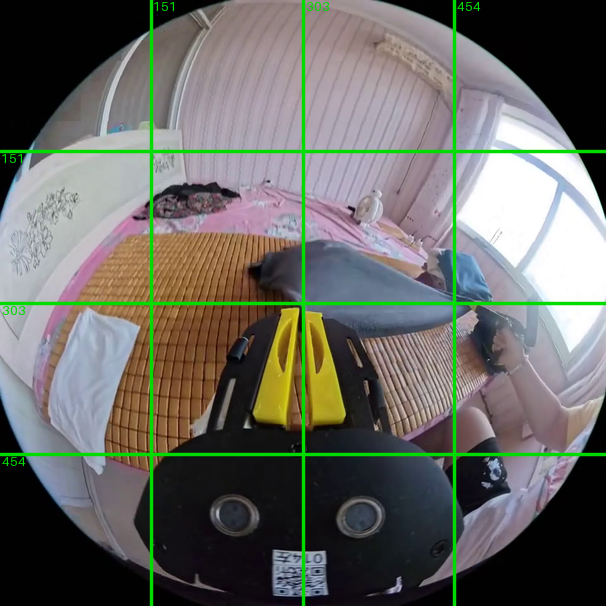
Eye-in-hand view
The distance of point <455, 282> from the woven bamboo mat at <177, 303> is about 115.1 cm.
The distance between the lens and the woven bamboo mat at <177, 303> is 45.8 cm.
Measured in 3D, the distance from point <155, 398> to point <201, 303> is 30.2 cm.
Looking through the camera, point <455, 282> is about 68.0 cm away.
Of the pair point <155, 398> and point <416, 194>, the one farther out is point <416, 194>.
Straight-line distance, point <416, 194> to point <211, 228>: 256.4 cm.
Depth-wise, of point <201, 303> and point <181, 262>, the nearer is point <201, 303>.
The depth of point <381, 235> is 138.2 cm.
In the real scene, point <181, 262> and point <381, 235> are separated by 146.9 cm, point to point.
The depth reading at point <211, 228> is 80.0 cm.
